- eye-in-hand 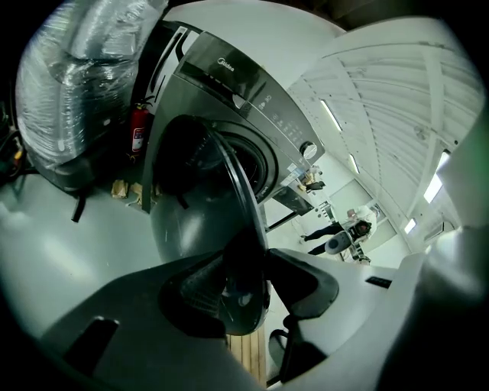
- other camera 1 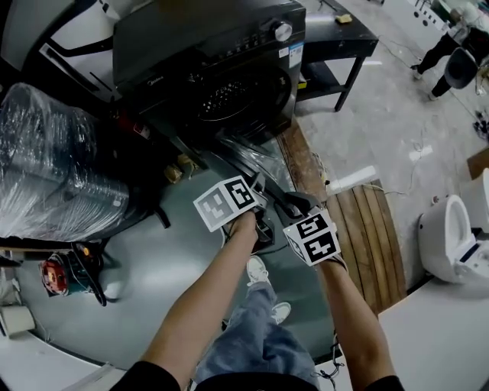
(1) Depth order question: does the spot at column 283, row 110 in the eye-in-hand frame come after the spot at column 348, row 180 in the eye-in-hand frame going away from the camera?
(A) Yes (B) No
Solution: (B) No
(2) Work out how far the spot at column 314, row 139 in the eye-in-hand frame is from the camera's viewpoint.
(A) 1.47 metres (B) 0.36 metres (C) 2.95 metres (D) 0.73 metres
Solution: (B) 0.36 metres
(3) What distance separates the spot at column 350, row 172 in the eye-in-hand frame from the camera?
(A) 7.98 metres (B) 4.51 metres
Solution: (B) 4.51 metres
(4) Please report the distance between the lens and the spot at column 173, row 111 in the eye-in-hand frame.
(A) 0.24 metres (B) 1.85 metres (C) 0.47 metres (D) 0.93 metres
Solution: (A) 0.24 metres
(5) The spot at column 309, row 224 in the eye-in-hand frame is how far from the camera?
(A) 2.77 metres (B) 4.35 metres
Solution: (A) 2.77 metres
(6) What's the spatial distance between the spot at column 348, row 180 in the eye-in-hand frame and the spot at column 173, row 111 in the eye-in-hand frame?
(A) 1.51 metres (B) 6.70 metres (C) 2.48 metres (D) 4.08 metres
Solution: (B) 6.70 metres
